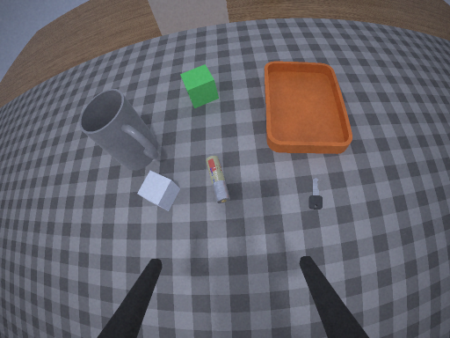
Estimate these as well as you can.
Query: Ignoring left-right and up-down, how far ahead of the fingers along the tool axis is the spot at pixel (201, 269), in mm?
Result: 114 mm
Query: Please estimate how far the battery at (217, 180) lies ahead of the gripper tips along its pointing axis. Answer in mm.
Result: 171 mm
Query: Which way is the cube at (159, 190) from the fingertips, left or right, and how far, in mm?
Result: 91 mm left
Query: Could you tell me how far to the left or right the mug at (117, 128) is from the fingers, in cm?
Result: 13.9 cm left
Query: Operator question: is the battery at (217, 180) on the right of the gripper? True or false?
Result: False
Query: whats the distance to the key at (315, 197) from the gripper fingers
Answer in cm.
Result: 19.3 cm
